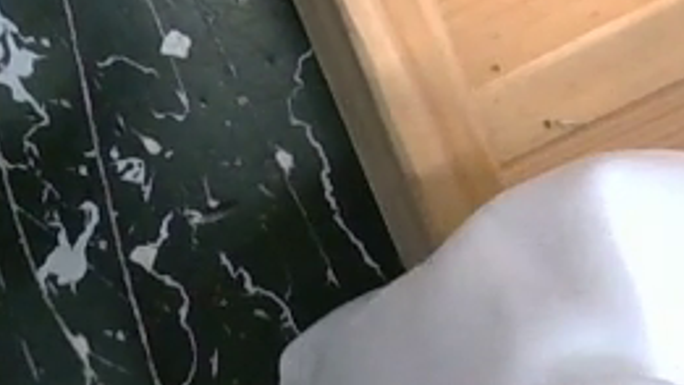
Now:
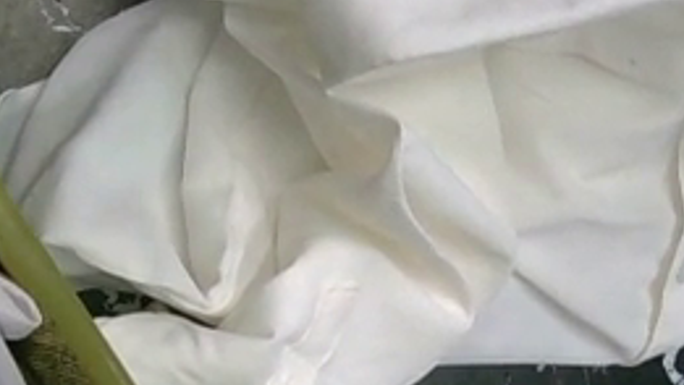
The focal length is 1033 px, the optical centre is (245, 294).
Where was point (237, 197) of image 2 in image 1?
out of view
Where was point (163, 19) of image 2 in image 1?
out of view
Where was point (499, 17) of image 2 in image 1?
out of view
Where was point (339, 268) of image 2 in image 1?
out of view
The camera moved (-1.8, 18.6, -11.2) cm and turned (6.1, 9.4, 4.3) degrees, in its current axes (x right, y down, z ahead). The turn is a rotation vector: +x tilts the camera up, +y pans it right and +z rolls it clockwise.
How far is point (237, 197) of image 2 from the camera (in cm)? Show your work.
Match in image 1: out of view, so can't triangulate
Depth by eye ≈ 33.7 cm
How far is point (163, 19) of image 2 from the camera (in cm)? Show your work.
Match in image 1: out of view, so can't triangulate
Depth by eye ≈ 34.2 cm
